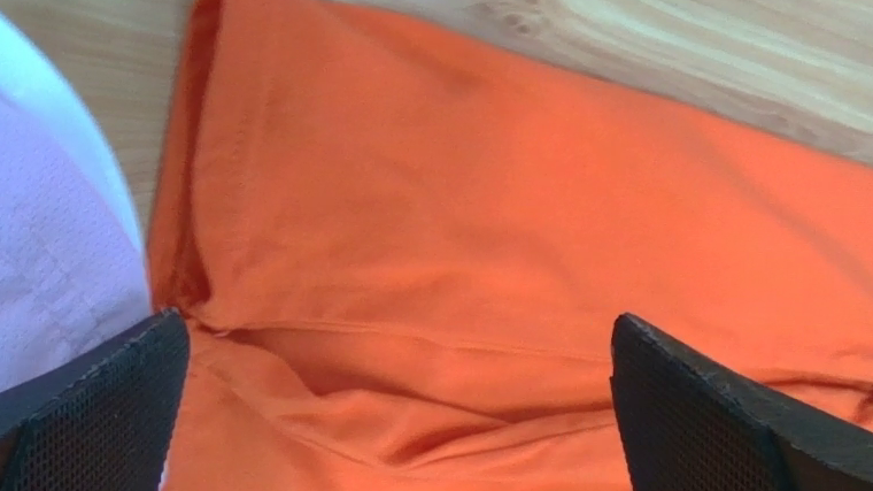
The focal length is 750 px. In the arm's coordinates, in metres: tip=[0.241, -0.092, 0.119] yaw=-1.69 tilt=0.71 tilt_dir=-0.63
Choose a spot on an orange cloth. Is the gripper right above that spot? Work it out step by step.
Orange cloth: pixel (433, 199)
Going straight down, the gripper lands at: (271, 204)
Offset right in the image ≈ 0.060 m
Offset up in the image ≈ -0.003 m
Image right, in the arm's axes = (cos(yaw), sin(yaw)) = (cos(-1.69), sin(-1.69)) = (-0.119, -0.993)
Image up, in the arm's axes = (-sin(yaw), cos(yaw)) = (0.993, -0.119)
Move = offset right · image right + offset up · image up = 0.060 · (-0.119, -0.993) + (-0.003) · (0.993, -0.119) = (-0.010, -0.059) m
Goal = tip + move = (0.241, -0.092) + (-0.010, -0.059) = (0.231, -0.151) m
Distance to move = √((-0.010)² + (-0.059)²) = 0.060 m
Lined up (within 0.02 m)? 0.060 ≥ 0.02, so no
